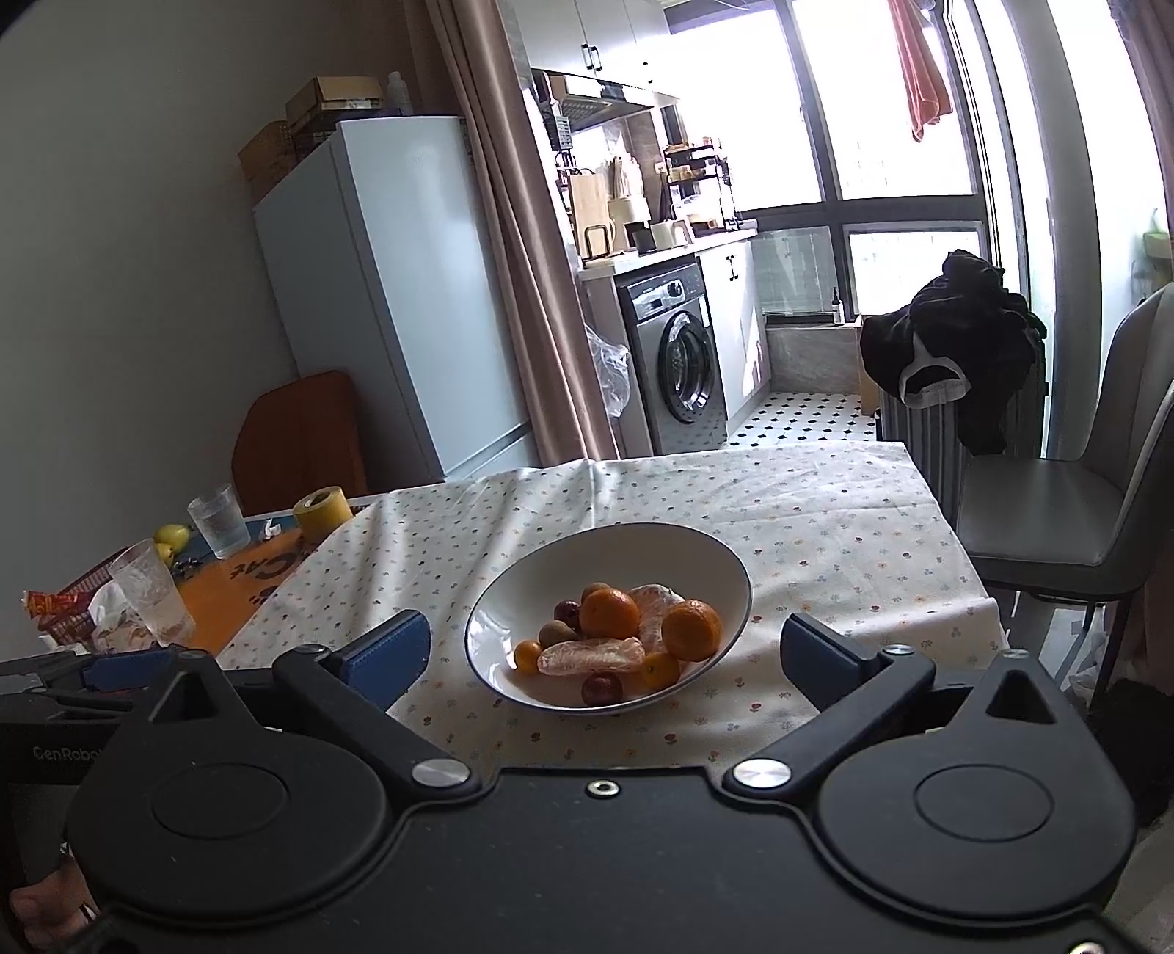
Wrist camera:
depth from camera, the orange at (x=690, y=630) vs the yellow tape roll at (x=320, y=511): closer
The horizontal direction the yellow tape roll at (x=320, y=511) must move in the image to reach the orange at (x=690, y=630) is right.
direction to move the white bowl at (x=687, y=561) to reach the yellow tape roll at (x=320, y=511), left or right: left
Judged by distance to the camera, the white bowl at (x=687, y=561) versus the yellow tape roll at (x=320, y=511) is closer.
